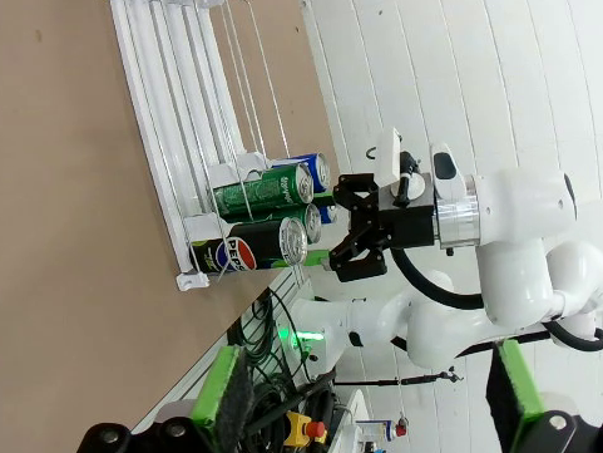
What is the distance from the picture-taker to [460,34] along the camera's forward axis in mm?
1739

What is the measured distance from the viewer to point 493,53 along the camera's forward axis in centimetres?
171.9

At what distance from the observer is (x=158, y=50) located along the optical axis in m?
0.523

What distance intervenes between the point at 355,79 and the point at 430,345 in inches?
55.20

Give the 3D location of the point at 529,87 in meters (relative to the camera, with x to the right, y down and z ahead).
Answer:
(0.976, -0.587, 1.708)

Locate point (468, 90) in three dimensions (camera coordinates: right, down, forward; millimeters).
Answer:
(720, -580, 1810)

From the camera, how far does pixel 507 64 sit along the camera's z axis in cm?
171.2

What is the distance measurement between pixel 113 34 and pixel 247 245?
0.949 feet

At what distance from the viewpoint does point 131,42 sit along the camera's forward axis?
1.563ft

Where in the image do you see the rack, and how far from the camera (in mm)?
(172, 93), 545 mm

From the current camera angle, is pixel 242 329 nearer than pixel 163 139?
No

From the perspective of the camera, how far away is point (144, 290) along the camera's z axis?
0.477m

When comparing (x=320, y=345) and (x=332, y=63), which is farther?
(x=332, y=63)

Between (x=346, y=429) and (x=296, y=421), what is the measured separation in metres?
0.279

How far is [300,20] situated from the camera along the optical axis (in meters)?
1.022

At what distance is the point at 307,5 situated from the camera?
1933 mm

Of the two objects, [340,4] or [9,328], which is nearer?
[9,328]

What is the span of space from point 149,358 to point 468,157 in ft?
5.756
